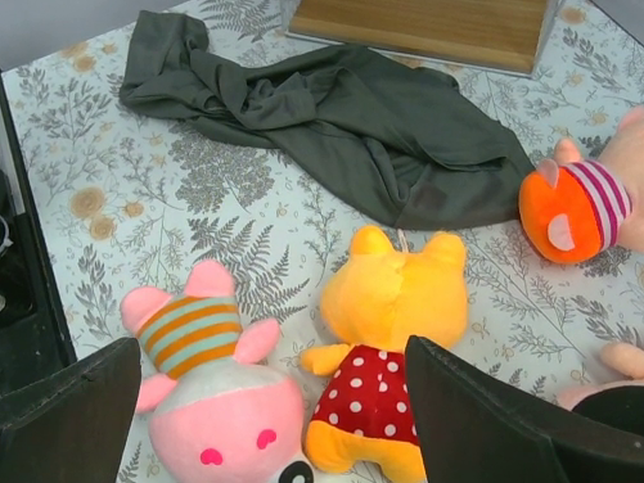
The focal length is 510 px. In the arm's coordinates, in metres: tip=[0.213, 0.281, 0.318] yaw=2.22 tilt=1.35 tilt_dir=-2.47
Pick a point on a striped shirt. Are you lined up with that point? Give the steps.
Striped shirt: pixel (606, 193)
Going straight down, the gripper lands at: (307, 464)
Gap right in the image ≈ 0.254 m
Gap up in the image ≈ 0.207 m
Image right, in the arm's axes = (cos(yaw), sin(yaw)) = (cos(2.22), sin(2.22)) = (-0.605, 0.797)
Image up, in the arm's axes = (-sin(yaw), cos(yaw)) = (-0.797, -0.605)
Move = gap right × image right + gap up × image up = 0.254 × (-0.605, 0.797) + 0.207 × (-0.797, -0.605) = (-0.319, 0.077) m
Target = tip + move = (0.213, 0.281) + (-0.319, 0.077) = (-0.106, 0.358) m
Length of the move = √((-0.319)² + 0.077²) = 0.328 m
Lined up (within 0.02 m)? 0.328 ≥ 0.02, so no
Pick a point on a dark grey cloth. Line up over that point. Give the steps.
Dark grey cloth: pixel (386, 132)
Going straight down, the gripper lands at: (307, 464)
Gap right in the image ≈ 0.086 m
Gap up in the image ≈ 0.322 m
Image right, in the arm's axes = (cos(yaw), sin(yaw)) = (cos(2.22), sin(2.22)) = (-0.605, 0.797)
Image up, in the arm's axes = (-sin(yaw), cos(yaw)) = (-0.797, -0.605)
Move = gap right × image right + gap up × image up = 0.086 × (-0.605, 0.797) + 0.322 × (-0.797, -0.605) = (-0.309, -0.126) m
Target = tip + move = (0.213, 0.281) + (-0.309, -0.126) = (-0.096, 0.155) m
Length of the move = √((-0.309)² + (-0.126)²) = 0.334 m
Lined up already (within 0.02 m)? 0.334 ≥ 0.02, so no
